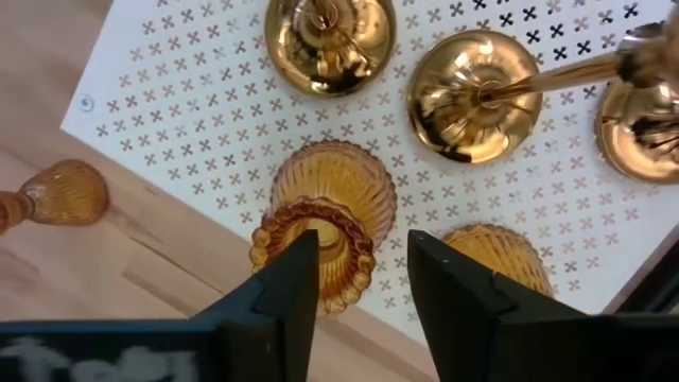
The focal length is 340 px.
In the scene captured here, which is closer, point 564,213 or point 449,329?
point 449,329

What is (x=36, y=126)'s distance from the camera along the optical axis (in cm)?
34.8

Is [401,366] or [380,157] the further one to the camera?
[401,366]

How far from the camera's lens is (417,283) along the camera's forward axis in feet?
0.32

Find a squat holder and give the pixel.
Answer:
[323, 222]

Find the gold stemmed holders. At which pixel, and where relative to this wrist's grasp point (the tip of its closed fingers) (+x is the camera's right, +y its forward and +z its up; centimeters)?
(474, 94), offset (5.3, 5.2, 6.3)

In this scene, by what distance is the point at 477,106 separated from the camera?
0.16 meters

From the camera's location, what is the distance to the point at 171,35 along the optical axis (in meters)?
0.18

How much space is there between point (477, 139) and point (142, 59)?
7.25 inches

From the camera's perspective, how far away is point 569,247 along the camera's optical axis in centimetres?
18.8

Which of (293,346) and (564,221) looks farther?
(564,221)

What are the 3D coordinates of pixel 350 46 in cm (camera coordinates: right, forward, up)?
(0.6, 16.7, 6.9)

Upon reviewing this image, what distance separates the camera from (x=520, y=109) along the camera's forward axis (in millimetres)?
165

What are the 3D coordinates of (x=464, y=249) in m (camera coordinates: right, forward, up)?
(0.066, 0.182, -0.032)

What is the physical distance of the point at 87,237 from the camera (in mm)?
364

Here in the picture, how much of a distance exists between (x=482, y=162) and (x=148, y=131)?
7.26 inches

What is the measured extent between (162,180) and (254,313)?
168 mm

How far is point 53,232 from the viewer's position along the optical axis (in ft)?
1.20

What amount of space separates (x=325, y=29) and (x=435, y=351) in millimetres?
142
